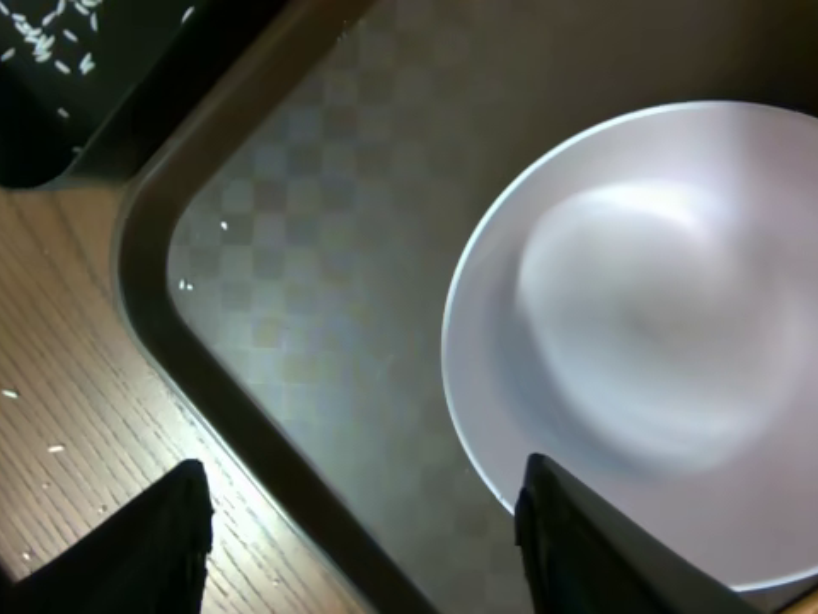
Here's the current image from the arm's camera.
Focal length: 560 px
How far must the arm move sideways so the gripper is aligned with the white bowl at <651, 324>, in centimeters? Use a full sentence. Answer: In the left-right direction, the white bowl at <651, 324> is displaced from the claw by 9.6 cm right.
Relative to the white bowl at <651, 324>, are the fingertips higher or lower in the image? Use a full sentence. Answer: The fingertips are lower in the image.
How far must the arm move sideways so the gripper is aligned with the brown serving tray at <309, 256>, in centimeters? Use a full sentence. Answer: In the left-right direction, the brown serving tray at <309, 256> is displaced from the claw by 1.7 cm left.
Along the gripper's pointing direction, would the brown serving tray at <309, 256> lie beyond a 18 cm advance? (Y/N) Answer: N
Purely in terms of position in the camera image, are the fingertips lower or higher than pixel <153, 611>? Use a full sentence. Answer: The fingertips are higher in the camera image.
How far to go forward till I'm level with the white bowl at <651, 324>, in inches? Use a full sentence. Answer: The white bowl at <651, 324> lies ahead of the gripper tips, along the gripper axis, by 3.5 in.
